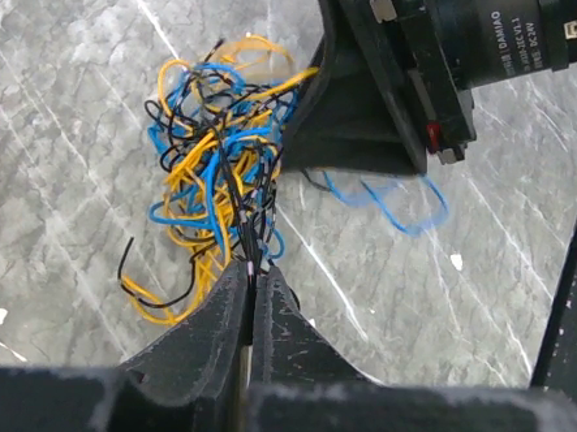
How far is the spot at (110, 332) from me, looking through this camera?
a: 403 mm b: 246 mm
b
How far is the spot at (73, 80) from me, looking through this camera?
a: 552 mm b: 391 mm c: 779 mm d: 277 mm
d
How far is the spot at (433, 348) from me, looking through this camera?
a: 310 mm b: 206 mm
a
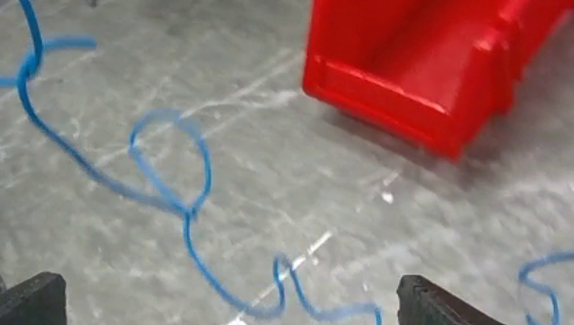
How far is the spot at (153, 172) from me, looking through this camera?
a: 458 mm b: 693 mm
a
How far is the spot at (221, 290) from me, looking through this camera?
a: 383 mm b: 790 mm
a
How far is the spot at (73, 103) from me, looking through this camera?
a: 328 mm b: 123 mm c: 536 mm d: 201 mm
c
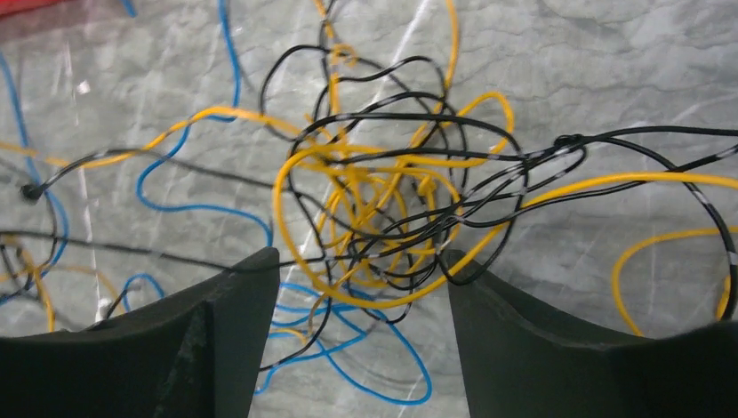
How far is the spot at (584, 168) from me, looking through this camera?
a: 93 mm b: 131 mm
b
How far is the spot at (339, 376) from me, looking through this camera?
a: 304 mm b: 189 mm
b
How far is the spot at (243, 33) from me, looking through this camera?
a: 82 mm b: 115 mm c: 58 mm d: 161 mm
d
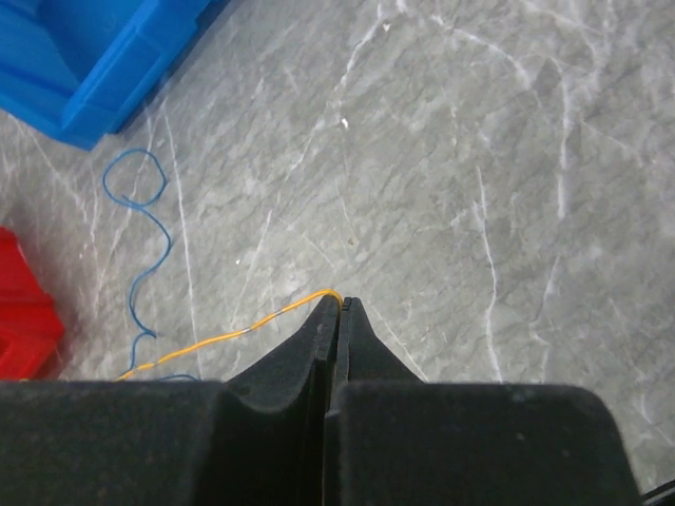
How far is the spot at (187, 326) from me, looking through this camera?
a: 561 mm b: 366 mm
b
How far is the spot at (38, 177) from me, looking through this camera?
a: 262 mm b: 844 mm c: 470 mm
c
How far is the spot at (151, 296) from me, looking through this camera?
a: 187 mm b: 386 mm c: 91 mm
b
